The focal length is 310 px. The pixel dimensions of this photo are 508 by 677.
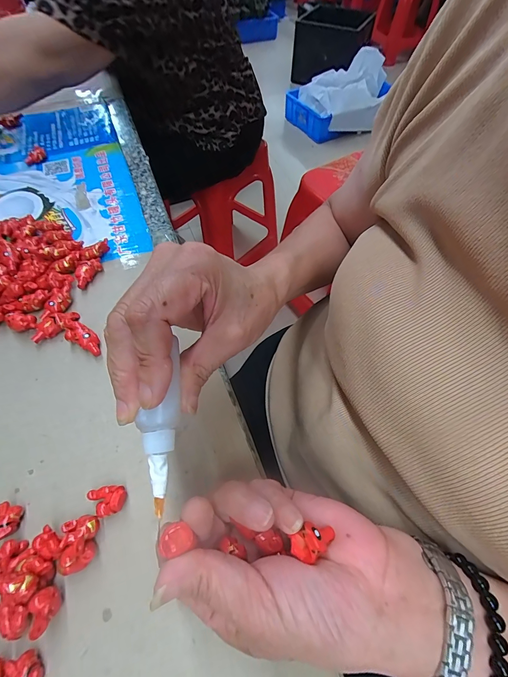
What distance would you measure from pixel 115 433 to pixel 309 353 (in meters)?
0.19

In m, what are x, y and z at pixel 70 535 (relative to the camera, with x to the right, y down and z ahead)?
(-0.115, 0.123, 0.196)

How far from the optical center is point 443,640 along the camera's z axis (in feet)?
0.48

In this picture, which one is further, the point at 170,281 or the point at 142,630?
the point at 142,630

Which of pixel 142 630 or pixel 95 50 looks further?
pixel 95 50

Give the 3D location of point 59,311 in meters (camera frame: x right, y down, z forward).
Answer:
(-0.184, -0.025, 0.297)

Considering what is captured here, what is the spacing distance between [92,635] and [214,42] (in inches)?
35.36

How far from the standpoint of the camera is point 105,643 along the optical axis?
0.18 meters

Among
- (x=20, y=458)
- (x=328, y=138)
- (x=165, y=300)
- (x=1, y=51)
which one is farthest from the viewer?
(x=328, y=138)

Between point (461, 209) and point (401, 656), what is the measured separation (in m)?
0.22

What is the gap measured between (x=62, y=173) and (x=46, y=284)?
0.22 m

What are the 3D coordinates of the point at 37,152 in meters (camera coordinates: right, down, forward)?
(-0.304, -0.262, 0.441)

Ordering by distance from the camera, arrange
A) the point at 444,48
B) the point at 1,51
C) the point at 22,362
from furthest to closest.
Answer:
the point at 1,51 → the point at 22,362 → the point at 444,48

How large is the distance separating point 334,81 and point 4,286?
2.33 meters

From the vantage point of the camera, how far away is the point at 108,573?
0.20 meters

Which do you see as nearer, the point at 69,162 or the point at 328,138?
the point at 69,162

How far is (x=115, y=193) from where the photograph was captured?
0.41m

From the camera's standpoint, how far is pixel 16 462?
0.758 feet

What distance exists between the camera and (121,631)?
0.18 m

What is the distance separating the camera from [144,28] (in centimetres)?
50.5

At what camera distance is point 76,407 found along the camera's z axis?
255mm

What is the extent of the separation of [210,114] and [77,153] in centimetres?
40.1

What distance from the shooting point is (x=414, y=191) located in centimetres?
18.4
